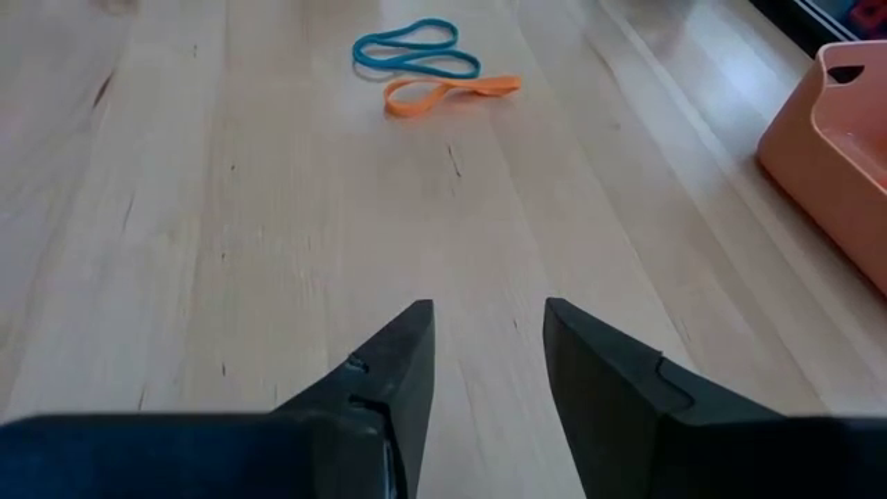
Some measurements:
1. If a hand at the photo's centre reaches for the orange basket at (x=823, y=143), does it go left or right?
right
2. For the longest reach from an image edge to the orange basket at (x=823, y=143), should the arm enter from the right or left edge?
left
